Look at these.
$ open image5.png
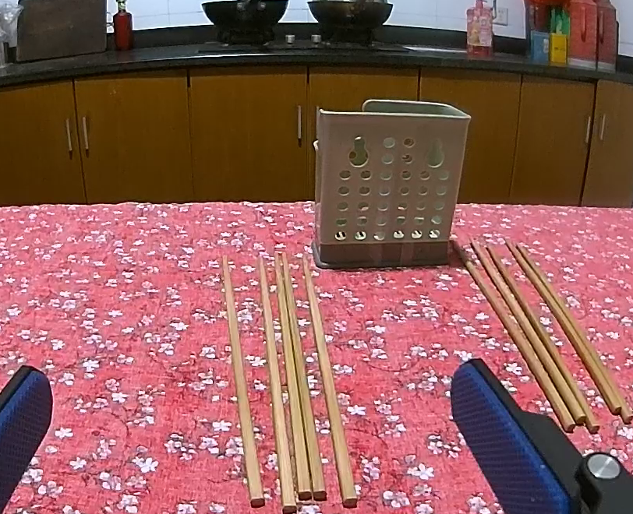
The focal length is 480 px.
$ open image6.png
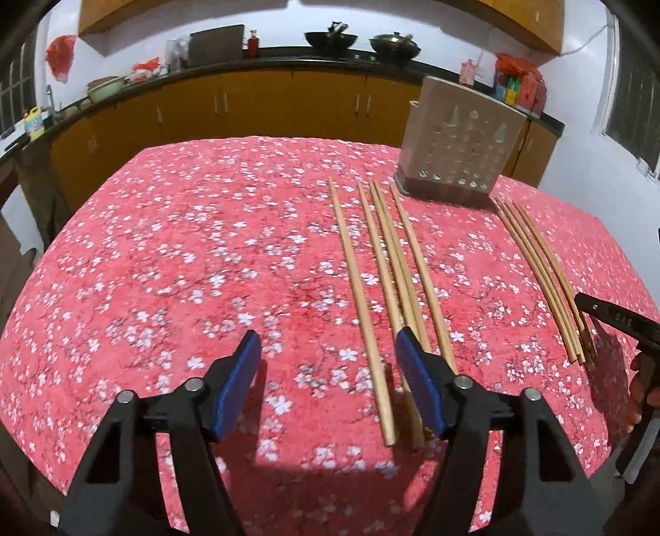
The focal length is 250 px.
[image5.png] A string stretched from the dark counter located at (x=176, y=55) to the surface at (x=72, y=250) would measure 46.7 inches.
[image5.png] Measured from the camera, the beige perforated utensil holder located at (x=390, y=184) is 16.3 inches away.
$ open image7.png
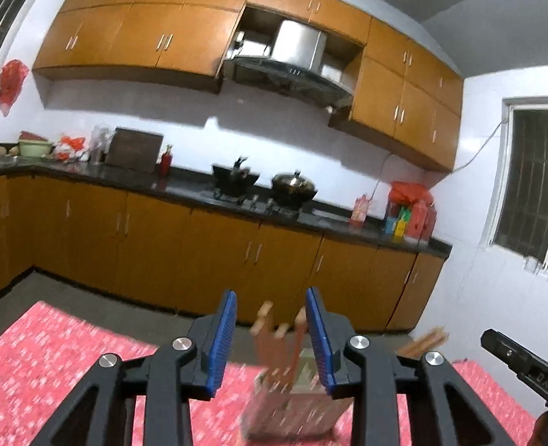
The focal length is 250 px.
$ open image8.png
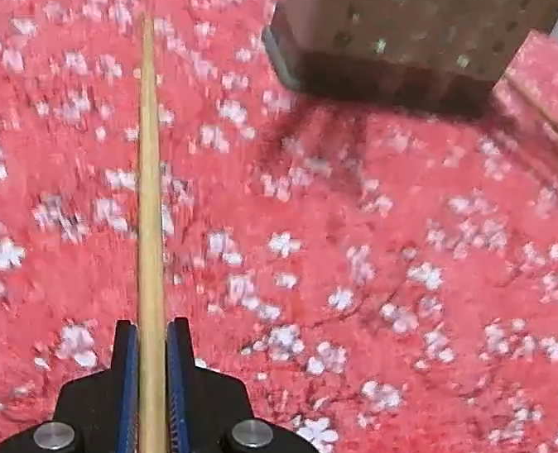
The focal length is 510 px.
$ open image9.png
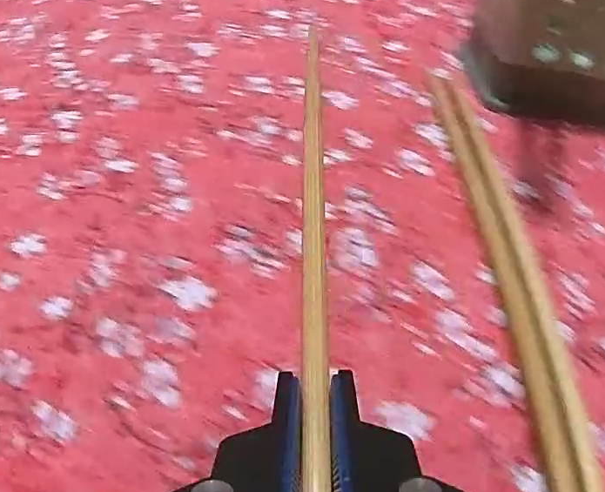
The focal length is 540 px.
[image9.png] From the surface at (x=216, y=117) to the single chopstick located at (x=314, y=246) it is 3.0 inches.
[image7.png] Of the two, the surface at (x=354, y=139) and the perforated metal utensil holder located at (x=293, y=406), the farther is the surface at (x=354, y=139).
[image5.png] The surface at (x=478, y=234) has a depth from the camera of 20.7 inches.
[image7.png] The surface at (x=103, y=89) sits 58.9 inches from the camera.
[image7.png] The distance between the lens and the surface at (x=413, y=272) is 66.0 inches.
